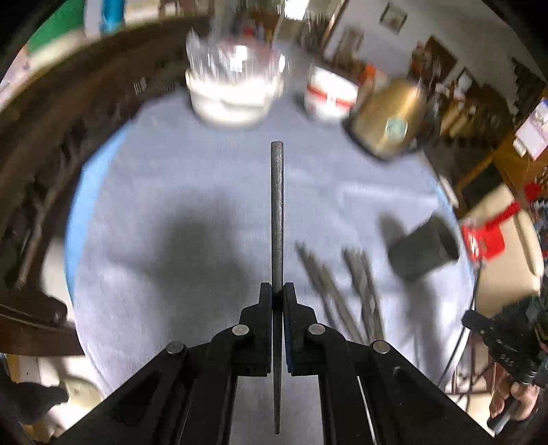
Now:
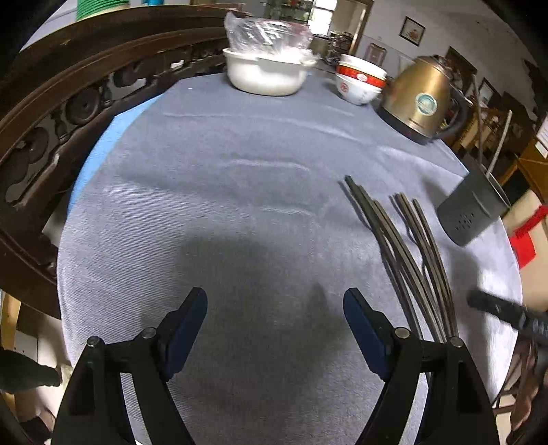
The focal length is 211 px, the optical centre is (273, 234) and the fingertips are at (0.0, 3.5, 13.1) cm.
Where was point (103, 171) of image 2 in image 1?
[90, 248]
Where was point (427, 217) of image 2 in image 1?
[375, 266]
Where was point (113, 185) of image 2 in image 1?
[104, 267]
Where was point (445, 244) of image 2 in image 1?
[393, 286]
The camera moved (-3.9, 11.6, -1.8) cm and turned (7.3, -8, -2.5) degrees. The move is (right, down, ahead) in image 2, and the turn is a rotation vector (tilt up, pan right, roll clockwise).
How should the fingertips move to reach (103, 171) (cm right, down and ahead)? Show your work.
Same point in image 1: (90, 248)
Lens distortion: too large to triangulate
Depth by eye ≈ 18.4 cm
Right of the camera ≈ -20.5 cm
Down from the camera ≈ -7.6 cm
Offset = (right, down, depth) - fingertips = (-20.5, -7.6, 18.4) - (0.0, 3.5, 13.1) = (-20.5, -11.1, 5.3) cm
Would the fingertips close on that exact spot? no
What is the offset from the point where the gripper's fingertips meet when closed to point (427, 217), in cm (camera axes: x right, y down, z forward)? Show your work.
Same point in image 1: (375, 266)
Lens distortion: too large to triangulate
Depth by eye ≈ 23.5 cm
Right of the camera ≈ 21.4 cm
Down from the camera ≈ -2.4 cm
Offset = (right, down, depth) - fingertips = (21.4, -2.4, 23.5) - (0.0, 3.5, 13.1) = (21.4, -5.9, 10.4) cm
Would the fingertips close on that exact spot? no
